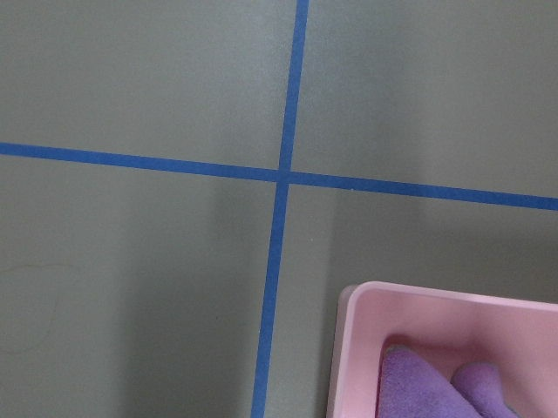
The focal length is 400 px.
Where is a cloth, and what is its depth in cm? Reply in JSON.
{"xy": [436, 382], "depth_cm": 27.3}
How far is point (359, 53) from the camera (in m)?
0.341
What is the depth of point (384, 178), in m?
0.330
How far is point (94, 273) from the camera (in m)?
0.324
